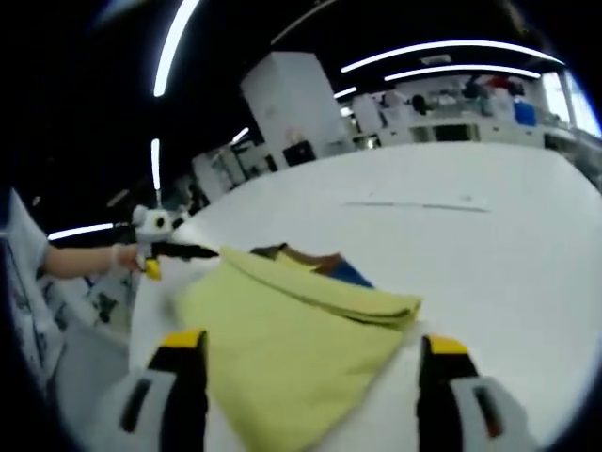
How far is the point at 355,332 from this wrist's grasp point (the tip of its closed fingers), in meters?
0.04

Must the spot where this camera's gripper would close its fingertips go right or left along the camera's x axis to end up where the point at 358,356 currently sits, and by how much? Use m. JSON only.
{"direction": "right", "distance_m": 0.027}

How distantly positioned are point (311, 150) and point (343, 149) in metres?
0.56

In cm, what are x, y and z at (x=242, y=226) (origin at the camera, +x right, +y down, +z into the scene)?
(-20.3, -4.8, 56.6)

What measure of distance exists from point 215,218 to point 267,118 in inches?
102.90

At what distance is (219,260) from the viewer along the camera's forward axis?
0.41 metres

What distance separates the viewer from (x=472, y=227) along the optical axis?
197 millimetres

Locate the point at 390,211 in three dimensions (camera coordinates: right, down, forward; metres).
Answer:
(0.138, -0.053, 0.314)

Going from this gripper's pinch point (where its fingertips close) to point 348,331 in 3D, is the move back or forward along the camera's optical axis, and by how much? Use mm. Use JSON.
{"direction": "forward", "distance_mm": 28}

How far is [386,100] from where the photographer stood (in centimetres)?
293.9

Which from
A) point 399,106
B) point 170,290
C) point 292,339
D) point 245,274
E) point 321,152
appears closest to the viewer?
point 292,339

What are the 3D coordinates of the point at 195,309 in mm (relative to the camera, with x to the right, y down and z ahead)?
(-193, 113, 279)

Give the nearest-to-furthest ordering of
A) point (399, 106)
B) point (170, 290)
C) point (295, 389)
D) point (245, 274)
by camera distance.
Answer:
point (295, 389), point (245, 274), point (170, 290), point (399, 106)

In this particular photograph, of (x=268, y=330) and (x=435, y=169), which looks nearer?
(x=268, y=330)

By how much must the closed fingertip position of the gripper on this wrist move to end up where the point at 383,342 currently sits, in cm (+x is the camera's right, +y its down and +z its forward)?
(4.7, 2.4, 0.7)

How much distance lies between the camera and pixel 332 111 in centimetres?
268.2

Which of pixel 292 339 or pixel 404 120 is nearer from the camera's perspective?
pixel 292 339

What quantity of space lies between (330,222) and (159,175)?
226.20 inches

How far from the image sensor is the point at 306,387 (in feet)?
0.41

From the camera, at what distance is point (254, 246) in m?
0.41

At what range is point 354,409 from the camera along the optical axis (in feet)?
0.33

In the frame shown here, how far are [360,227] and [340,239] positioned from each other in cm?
4.0

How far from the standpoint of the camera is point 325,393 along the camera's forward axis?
0.12 metres

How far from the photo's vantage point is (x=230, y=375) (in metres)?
0.15

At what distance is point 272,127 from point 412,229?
3.17 meters

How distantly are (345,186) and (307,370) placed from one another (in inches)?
18.14

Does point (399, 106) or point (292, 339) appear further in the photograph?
point (399, 106)
